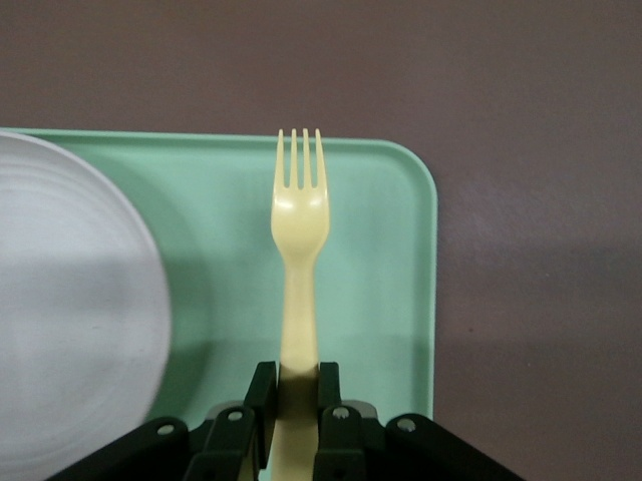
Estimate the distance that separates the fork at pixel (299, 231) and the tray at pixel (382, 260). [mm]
87 millimetres
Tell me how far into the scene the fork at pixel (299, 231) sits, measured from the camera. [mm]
152 millimetres
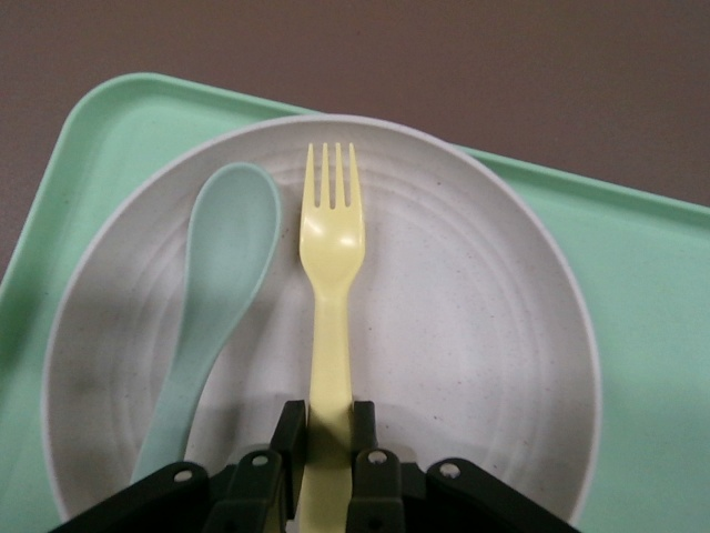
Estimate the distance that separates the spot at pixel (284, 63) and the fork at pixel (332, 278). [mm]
110 millimetres
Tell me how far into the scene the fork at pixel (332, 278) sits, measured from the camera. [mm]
166 millimetres
